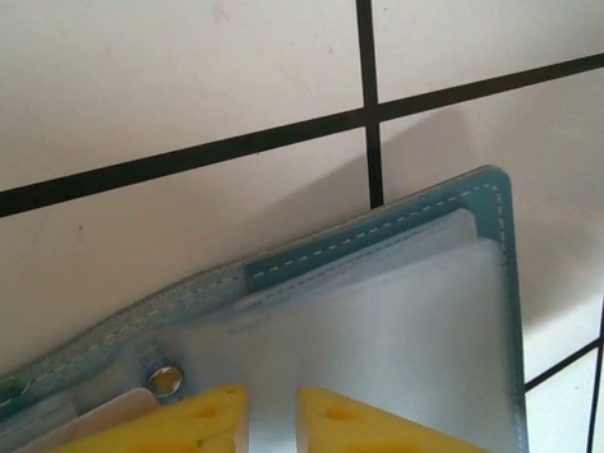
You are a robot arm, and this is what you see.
<question>Depth check: which is nearer the camera, the spot at (x=167, y=431) or the spot at (x=332, y=1)?</question>
<answer>The spot at (x=167, y=431)</answer>
<question>Depth to the spot at (x=344, y=15), please.</question>
<answer>9.9 centimeters</answer>
<question>depth from camera for the small metal stud near (x=164, y=379)</question>
<answer>8.9 centimeters</answer>
<question>Order the spot at (x=174, y=333) and the spot at (x=559, y=21) by distance to the camera: which is closest?</question>
<answer>The spot at (x=174, y=333)</answer>
<question>Find the distance between the spot at (x=60, y=294) and the camera.</question>
<answer>8.2 centimeters</answer>
<question>Give me the direct distance from the small metal stud near (x=164, y=379) to the spot at (x=155, y=86).</question>
<answer>5.1 centimeters</answer>
<question>depth of the spot at (x=155, y=86)</question>
<answer>8.3 centimeters</answer>
<question>Let me check the distance from the spot at (x=332, y=1) to the spot at (x=167, y=431).</question>
<answer>8.1 centimeters</answer>
